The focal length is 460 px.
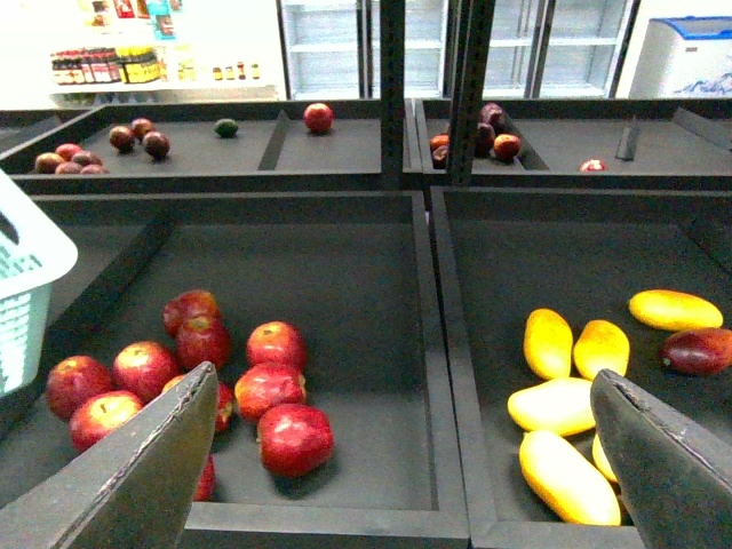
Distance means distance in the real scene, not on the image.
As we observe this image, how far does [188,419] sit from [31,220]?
578 mm

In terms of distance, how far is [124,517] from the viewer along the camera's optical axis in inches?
2.67

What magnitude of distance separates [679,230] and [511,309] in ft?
1.604

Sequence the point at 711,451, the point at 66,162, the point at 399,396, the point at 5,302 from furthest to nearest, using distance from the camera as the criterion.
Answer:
the point at 66,162
the point at 399,396
the point at 5,302
the point at 711,451

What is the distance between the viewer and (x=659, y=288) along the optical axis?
77.7 cm

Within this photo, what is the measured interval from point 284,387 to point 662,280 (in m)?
0.682

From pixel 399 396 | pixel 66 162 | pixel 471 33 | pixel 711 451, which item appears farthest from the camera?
pixel 66 162

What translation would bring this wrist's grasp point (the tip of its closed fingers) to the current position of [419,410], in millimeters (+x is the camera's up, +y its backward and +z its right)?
(-142, -473, 58)

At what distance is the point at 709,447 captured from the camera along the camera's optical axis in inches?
2.91

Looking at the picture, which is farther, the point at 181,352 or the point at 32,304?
the point at 181,352

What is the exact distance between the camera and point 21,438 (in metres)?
0.553

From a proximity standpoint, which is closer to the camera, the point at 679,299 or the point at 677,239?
the point at 679,299

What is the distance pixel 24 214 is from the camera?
52.8 cm

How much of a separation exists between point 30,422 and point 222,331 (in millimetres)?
258

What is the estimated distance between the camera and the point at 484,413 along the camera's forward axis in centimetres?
56.6

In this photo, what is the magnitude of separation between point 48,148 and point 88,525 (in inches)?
64.93

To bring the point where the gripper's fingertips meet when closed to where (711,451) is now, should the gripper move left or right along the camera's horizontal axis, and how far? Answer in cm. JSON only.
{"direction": "right", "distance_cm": 4.8}

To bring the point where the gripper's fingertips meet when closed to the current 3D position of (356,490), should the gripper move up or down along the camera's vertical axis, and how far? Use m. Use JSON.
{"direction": "down", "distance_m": 0.202}

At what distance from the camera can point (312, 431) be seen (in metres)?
0.491

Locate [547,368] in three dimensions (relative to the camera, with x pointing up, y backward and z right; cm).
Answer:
(-11.7, -59.6, 23.7)

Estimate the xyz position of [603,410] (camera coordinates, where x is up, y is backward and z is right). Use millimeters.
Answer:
(-28, -97, 51)

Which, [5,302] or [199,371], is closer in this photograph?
[199,371]

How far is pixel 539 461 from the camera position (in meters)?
0.473

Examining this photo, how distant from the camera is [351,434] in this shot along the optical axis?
543 millimetres

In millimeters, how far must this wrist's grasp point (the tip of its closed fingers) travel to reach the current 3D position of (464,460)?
393

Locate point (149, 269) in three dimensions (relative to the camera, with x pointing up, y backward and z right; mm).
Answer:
(20, -869, -417)

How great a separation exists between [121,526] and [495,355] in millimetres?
627
